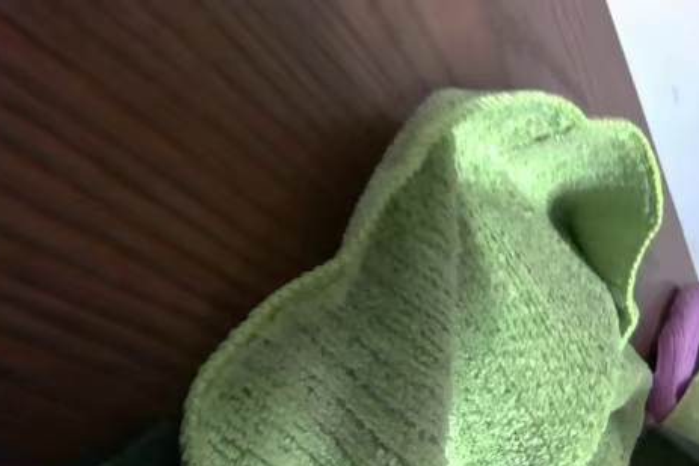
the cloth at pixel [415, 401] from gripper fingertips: 0.014 meters
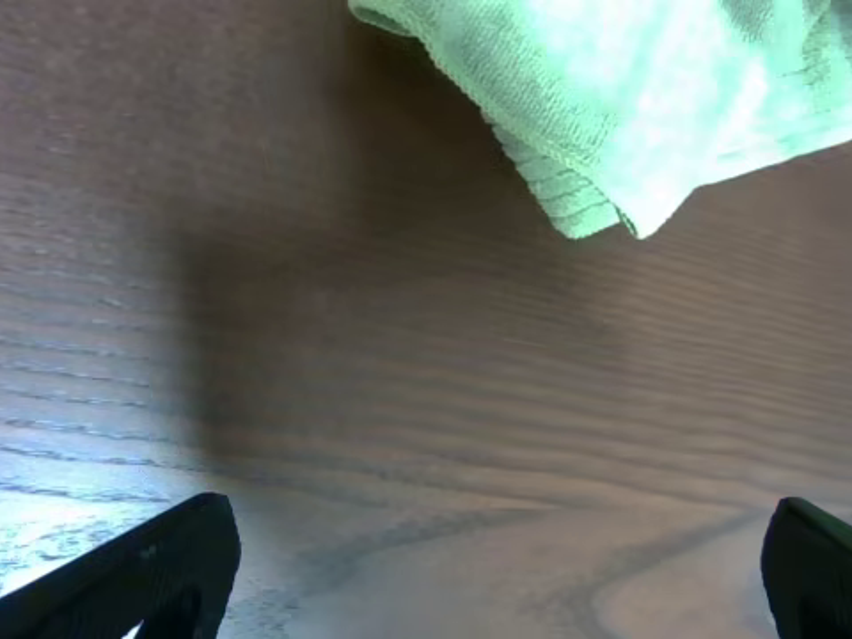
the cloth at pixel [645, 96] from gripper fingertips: 0.167 meters
